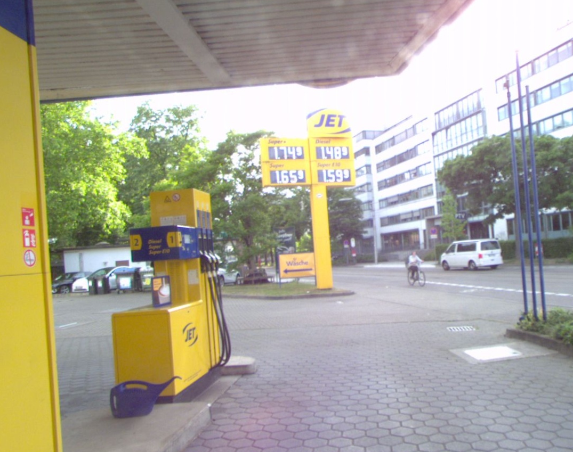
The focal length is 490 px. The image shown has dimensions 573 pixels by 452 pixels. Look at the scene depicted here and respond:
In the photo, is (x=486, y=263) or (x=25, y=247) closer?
(x=25, y=247)

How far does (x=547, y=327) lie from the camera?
7395 millimetres

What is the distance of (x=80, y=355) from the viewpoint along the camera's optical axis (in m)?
10.1

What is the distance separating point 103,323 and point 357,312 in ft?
26.3

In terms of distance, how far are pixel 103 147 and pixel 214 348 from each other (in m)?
35.2

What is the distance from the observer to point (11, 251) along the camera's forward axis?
9.22 feet

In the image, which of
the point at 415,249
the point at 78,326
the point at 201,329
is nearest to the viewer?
the point at 201,329

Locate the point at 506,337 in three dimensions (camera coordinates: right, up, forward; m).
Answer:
(3.84, -1.92, 7.80)

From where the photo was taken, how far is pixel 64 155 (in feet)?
121

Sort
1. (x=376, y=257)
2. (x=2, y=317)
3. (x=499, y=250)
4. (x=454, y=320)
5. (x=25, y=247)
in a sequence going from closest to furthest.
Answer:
(x=2, y=317) < (x=25, y=247) < (x=454, y=320) < (x=499, y=250) < (x=376, y=257)

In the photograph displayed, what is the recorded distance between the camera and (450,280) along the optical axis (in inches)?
934

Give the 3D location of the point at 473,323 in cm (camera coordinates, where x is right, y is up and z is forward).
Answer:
(436, -225, 1056)

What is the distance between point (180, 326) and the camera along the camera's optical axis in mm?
5187

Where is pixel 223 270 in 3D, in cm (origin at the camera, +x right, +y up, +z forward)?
(-351, -276, 3028)

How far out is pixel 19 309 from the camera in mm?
2821

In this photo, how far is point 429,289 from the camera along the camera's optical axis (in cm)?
2025

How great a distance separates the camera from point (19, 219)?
293 centimetres

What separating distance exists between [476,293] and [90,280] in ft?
70.2

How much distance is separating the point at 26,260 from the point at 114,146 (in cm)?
4038

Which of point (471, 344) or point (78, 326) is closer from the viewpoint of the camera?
point (471, 344)

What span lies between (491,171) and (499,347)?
32902 mm

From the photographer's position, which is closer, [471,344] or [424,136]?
[471,344]

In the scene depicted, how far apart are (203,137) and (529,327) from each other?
59008 mm
